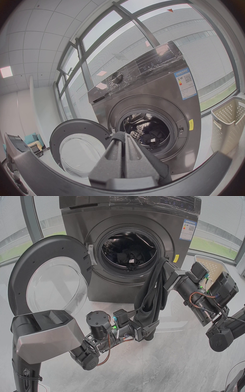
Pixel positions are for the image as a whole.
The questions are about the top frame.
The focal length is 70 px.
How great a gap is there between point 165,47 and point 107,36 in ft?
4.962

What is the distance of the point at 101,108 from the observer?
0.428 m

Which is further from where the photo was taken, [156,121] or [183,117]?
[156,121]

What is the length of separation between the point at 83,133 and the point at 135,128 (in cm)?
52.1

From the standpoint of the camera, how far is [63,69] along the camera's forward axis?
6.977 feet

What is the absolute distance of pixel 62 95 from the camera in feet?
8.568

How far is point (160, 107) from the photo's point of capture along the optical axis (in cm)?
26.8

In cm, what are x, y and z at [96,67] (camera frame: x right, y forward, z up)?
(-60.6, 143.1, 69.6)

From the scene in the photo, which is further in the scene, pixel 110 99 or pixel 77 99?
pixel 77 99

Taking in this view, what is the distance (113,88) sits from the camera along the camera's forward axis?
1.117 ft

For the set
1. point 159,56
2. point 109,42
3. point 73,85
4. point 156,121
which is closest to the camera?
point 159,56

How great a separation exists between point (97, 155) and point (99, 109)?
282 mm

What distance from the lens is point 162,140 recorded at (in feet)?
1.181

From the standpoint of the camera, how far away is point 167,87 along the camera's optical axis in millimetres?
235

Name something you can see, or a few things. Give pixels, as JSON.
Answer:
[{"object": "cloth", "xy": [155, 163]}]

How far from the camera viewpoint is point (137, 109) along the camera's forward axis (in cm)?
31.8

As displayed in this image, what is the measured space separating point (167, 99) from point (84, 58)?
200.3cm

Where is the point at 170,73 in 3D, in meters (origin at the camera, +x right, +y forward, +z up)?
(0.179, 0.218, 0.090)
